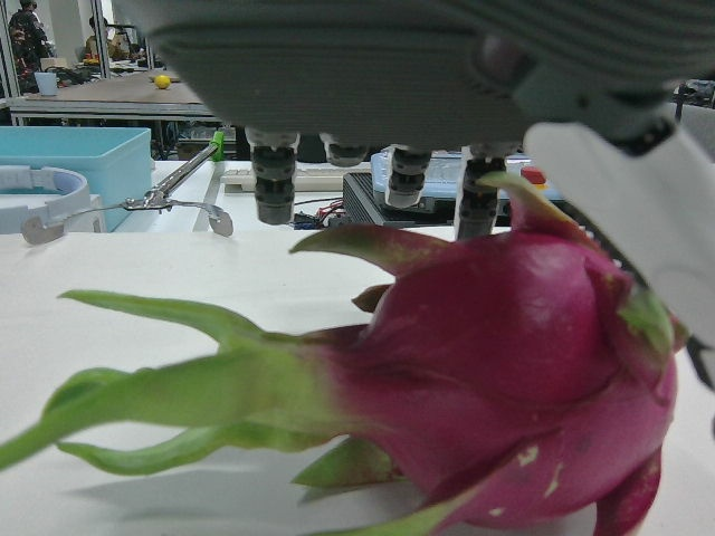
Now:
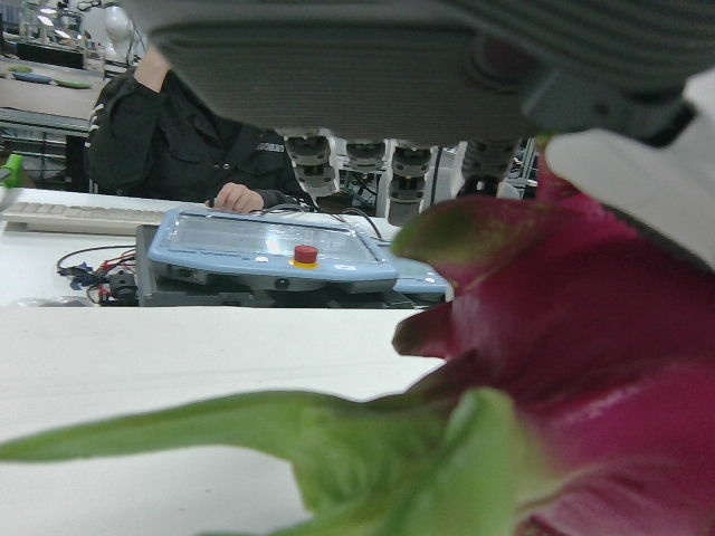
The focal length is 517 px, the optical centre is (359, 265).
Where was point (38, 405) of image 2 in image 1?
[338, 301]
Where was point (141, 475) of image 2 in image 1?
hidden
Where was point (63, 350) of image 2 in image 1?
[336, 260]
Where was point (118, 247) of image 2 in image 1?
[323, 200]
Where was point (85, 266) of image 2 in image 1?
[303, 213]
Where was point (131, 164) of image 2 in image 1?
hidden
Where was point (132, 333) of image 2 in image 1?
hidden
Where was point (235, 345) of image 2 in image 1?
hidden
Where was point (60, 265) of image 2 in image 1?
hidden
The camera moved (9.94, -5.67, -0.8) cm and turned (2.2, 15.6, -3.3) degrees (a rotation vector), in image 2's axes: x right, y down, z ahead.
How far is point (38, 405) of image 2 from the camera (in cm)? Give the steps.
In image 1: (338, 301)
Lens distortion: small
With the camera's turn undone = (338, 301) rotated by (-2.2, -15.6, 3.3) degrees = (189, 318)
Disparity in x = 189 - 38 = 151 px
Pixels from centre = 189 - 359 = -170 px
Depth = (focal length * move right - pixels from centre * move ahead) / disparity = (517 * 9.94 - (-170) * (-0.8)) / 151 = (5138.98 - 136) / 151 = 5002.98 / 151 = 33.1 cm
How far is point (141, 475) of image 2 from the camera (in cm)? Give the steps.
In image 1: hidden, so can't triangulate
Depth by eye ~ 29.2 cm
